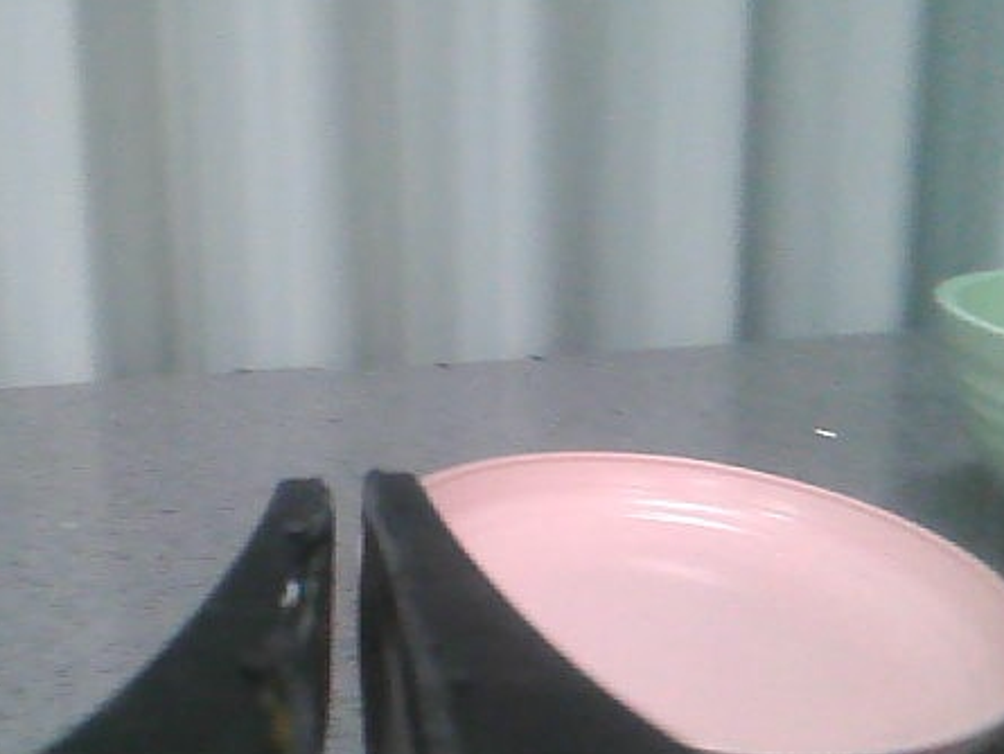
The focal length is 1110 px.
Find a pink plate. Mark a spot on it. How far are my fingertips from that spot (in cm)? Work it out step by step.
Where the fingertips would meet: at (340, 607), depth ~ 11.6 cm
Pink plate: at (790, 628), depth ~ 37.7 cm
Forward = object depth - fingertip depth = 37.7 - 11.6 = 26.1 cm
Right of the fingertips ~ 15.0 cm
Down from the fingertips ~ 8.0 cm
Total distance = sqrt(forward**2 + right**2 + down**2) = sqrt(26.1**2 + 15.0**2 + 8.0**2) = 31.1 cm
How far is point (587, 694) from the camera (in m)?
0.072
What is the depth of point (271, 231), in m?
0.669
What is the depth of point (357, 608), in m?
0.109
